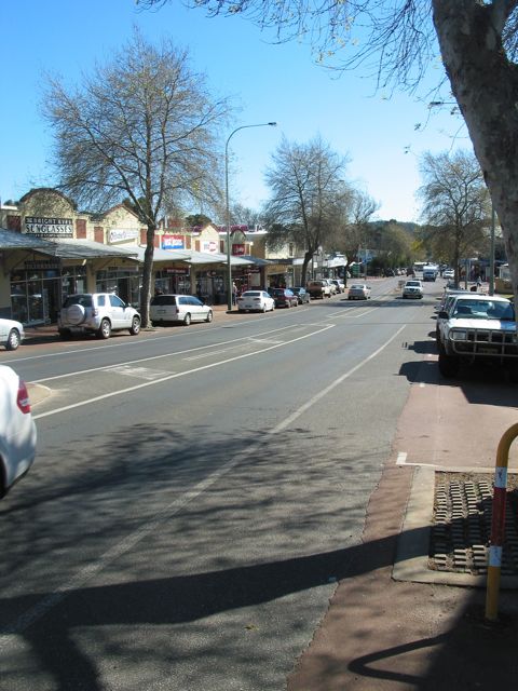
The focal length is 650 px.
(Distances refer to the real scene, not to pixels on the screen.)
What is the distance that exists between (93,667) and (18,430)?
2.95 m

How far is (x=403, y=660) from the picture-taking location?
3252mm

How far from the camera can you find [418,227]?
207ft

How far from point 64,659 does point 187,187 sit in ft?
91.4

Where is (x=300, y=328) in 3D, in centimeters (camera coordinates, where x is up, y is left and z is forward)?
(75, -186, 2909)

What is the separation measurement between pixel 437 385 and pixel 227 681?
33.8 ft

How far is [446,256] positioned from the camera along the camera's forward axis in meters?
63.0

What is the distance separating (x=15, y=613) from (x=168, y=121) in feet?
89.5

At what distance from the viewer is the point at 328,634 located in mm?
3541

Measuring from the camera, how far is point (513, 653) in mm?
3270

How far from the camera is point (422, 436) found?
8227 mm

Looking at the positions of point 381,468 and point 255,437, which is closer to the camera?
point 381,468

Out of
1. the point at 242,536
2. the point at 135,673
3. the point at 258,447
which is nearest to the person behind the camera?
the point at 135,673

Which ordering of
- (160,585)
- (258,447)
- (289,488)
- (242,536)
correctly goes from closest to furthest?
(160,585) < (242,536) < (289,488) < (258,447)

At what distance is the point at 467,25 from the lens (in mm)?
4191

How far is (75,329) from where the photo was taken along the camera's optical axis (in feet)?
82.0

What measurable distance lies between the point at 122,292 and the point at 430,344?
20963mm

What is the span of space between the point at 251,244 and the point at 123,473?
58.7 metres

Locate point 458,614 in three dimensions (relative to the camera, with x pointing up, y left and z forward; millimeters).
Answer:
(-1529, -1130, 3688)

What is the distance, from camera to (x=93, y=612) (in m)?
3.77

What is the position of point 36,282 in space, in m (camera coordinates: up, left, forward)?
(2.86, 10.10, 29.44)

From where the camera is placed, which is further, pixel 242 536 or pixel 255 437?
pixel 255 437

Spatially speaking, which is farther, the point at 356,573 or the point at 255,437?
the point at 255,437
